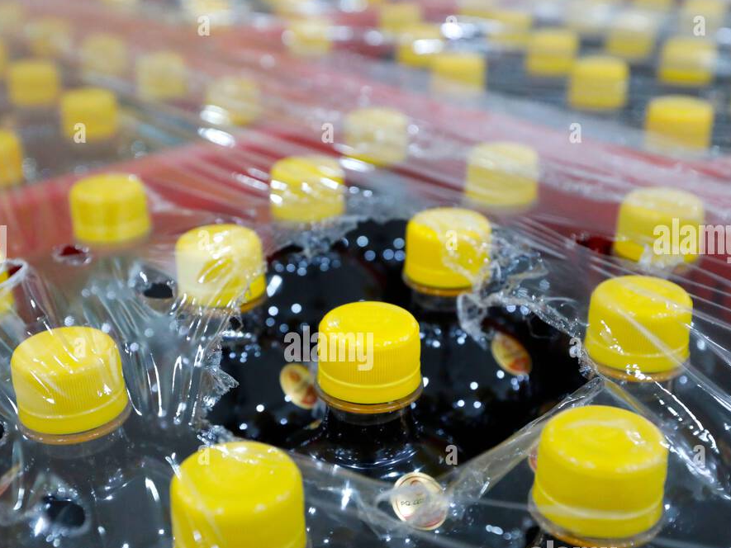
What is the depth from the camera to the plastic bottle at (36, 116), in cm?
48.4
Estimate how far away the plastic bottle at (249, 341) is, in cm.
29.8
